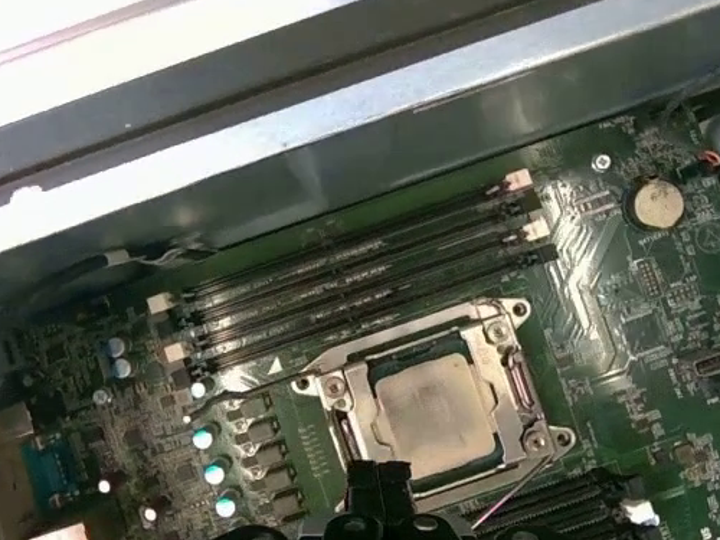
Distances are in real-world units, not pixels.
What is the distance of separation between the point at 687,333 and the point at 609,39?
0.612ft

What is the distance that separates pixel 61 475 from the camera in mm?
228

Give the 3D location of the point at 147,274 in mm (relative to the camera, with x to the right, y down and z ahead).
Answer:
(-88, 2, 233)

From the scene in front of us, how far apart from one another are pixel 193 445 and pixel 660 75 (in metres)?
0.223

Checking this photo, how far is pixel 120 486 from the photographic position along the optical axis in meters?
0.233

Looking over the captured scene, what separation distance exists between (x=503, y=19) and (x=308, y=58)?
0.031m

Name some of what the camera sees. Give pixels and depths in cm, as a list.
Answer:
- case wall [314,101]: 8.8 cm
- silvery cpu cover [517,398]: 23.0 cm

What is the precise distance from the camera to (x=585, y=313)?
0.779 ft

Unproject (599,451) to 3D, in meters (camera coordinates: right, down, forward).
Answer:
(0.098, 0.074, 0.236)

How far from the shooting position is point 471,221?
23.5cm

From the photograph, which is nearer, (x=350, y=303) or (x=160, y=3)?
(x=350, y=303)

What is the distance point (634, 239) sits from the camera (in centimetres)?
23.8

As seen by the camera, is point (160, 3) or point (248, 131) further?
point (160, 3)

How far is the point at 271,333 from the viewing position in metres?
0.236

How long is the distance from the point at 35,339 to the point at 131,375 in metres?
0.044

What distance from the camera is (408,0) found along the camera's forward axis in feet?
0.286

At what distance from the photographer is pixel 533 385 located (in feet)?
0.773

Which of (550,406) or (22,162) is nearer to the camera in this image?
(22,162)
